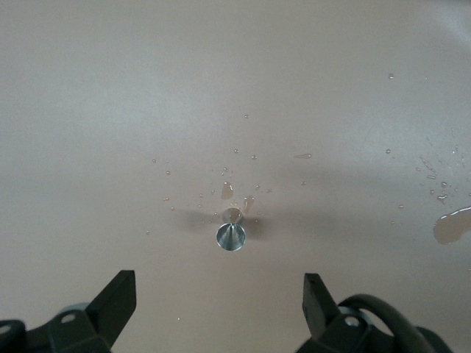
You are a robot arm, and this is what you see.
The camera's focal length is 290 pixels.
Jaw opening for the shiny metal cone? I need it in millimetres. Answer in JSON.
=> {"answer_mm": 47}
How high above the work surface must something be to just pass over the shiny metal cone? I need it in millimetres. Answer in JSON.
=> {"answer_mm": 116}
